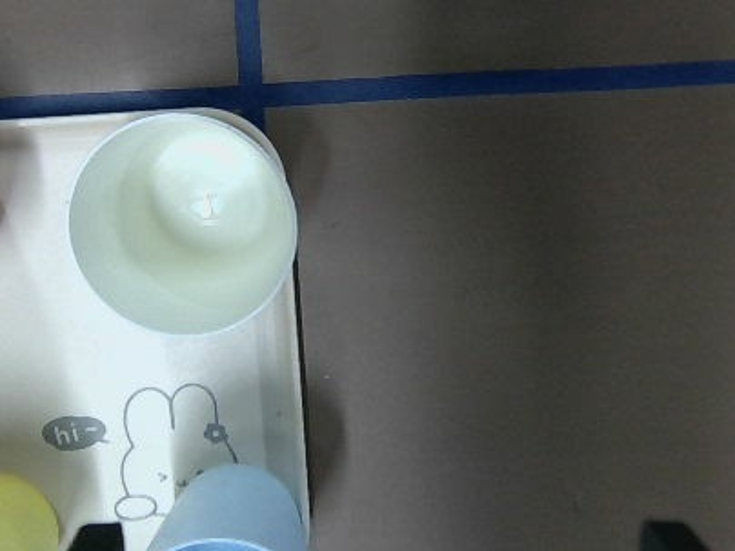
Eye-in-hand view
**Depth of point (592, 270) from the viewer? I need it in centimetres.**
about 38.1cm

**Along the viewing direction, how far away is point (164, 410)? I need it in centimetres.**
about 38.1cm

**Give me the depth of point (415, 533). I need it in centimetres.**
about 40.4cm

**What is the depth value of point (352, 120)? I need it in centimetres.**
about 35.8cm

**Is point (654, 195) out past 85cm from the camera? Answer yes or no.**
no

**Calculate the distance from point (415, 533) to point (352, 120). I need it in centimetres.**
about 19.5cm

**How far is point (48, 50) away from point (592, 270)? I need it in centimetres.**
about 25.3cm

